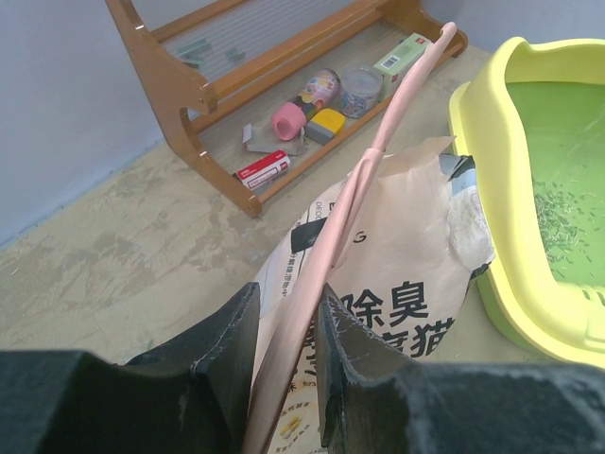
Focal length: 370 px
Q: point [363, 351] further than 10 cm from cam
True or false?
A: False.
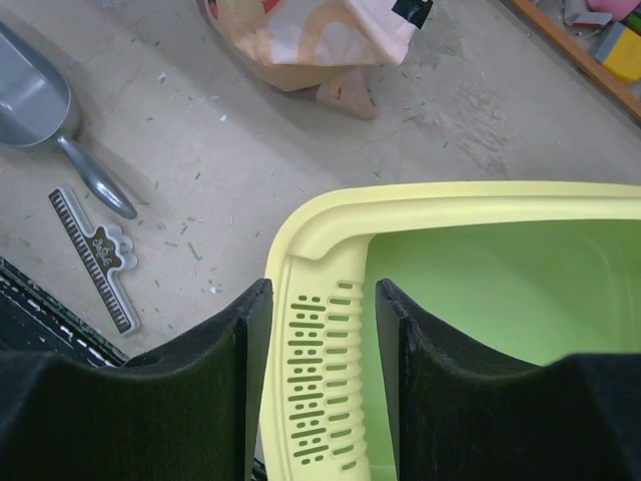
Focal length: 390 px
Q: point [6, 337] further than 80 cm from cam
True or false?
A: False.
